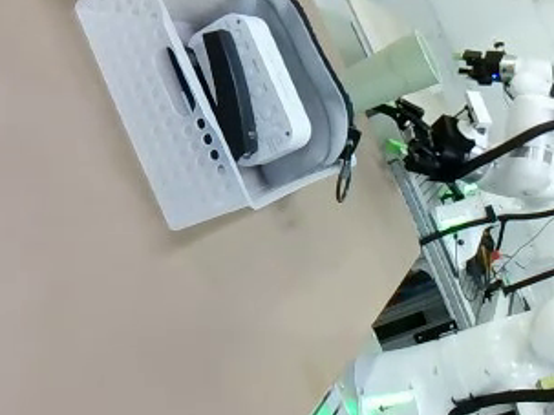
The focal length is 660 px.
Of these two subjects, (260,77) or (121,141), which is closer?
(121,141)

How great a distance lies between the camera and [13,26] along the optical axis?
414 mm

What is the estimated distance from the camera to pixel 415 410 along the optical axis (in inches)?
38.60

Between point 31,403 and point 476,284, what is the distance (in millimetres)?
2355

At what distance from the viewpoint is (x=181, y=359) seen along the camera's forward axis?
0.442 m

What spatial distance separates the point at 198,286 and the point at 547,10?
10.941 ft

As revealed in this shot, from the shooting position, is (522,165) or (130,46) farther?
(522,165)

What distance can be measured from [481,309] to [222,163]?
2.209 m

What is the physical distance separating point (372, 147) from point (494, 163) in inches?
9.71

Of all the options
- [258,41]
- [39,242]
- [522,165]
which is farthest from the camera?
[522,165]

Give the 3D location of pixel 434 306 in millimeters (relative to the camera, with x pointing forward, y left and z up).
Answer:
(2490, -608, -375)

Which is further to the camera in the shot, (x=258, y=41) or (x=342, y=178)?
(x=342, y=178)

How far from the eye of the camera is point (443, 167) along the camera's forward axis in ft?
3.679

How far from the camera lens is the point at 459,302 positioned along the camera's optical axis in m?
2.207

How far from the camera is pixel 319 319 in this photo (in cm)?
65.9

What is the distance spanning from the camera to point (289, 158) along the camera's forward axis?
0.649m

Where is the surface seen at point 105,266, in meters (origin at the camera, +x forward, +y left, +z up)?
(0.409, 0.109, -0.036)

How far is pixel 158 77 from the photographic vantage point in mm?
462

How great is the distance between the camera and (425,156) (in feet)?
3.649

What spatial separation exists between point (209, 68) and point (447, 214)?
6.347ft

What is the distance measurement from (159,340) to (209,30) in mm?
310

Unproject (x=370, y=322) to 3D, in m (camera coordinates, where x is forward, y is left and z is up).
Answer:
(0.778, -0.112, -0.137)

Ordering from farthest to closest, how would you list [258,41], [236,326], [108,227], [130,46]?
[258,41] → [236,326] → [130,46] → [108,227]
